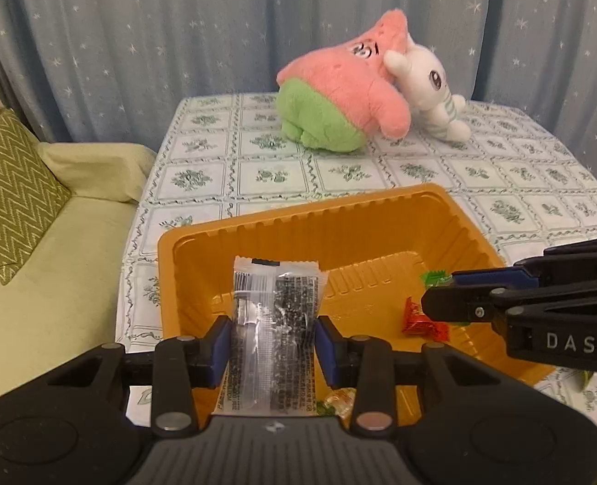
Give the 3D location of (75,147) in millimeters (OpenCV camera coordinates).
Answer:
(-646, -279, 817)

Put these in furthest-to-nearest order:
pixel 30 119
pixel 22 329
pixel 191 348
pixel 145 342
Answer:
pixel 30 119 > pixel 22 329 > pixel 145 342 > pixel 191 348

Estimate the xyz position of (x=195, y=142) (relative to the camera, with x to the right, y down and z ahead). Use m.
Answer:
(-0.151, -0.148, 0.476)

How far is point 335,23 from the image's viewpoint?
644 mm

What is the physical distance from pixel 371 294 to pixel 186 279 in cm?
16.4

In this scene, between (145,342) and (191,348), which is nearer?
(191,348)

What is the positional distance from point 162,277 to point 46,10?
100.8 centimetres

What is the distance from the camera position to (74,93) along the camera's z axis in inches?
32.83

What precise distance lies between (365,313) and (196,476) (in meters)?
0.263

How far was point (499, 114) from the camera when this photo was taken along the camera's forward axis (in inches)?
24.89

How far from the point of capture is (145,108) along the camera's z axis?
855 mm

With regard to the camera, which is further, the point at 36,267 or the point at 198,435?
the point at 36,267

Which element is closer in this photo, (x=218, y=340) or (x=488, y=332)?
(x=218, y=340)

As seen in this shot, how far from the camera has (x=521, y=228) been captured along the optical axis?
37.7 cm

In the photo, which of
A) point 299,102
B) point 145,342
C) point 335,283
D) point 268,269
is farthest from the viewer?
point 299,102

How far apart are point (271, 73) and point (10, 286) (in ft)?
2.893

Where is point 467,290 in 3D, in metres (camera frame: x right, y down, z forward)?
(0.085, 0.024, 0.155)

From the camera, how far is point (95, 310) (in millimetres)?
648

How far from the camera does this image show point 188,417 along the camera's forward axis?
0.061 m

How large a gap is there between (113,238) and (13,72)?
0.677 meters

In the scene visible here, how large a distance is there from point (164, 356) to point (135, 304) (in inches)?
9.06

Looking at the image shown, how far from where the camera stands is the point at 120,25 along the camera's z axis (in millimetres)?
667

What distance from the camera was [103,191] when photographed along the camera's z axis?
880mm
